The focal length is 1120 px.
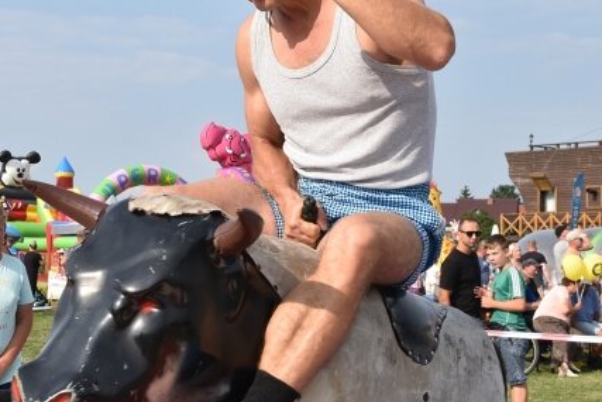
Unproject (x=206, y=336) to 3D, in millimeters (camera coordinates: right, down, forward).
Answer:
(-176, 252, 2085)

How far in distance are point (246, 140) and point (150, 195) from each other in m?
5.58

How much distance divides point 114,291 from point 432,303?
0.96 metres

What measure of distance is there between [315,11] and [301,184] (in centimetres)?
44

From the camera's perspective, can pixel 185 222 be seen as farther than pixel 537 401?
No

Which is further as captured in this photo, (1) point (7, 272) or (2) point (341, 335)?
(1) point (7, 272)

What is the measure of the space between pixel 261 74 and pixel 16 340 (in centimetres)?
344

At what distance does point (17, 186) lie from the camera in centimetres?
265

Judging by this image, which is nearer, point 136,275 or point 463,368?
point 136,275

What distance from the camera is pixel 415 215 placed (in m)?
2.65

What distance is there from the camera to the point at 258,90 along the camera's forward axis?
9.64 feet

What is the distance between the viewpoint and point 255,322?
221 centimetres

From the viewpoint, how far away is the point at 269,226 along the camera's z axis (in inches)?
106

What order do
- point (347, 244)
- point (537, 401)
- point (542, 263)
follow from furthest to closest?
1. point (542, 263)
2. point (537, 401)
3. point (347, 244)

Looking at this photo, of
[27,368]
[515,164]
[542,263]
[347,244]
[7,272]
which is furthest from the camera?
[515,164]

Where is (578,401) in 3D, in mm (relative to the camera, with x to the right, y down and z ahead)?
(2817, 2035, 11670)

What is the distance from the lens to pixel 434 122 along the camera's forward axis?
109 inches

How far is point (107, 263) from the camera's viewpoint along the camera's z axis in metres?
2.10

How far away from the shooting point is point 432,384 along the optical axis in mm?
2558

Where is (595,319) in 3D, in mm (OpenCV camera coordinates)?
(3785, 1524, 14779)

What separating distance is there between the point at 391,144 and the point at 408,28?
37 centimetres

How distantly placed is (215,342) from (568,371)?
12.8 m

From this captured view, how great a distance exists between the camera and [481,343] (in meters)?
2.89
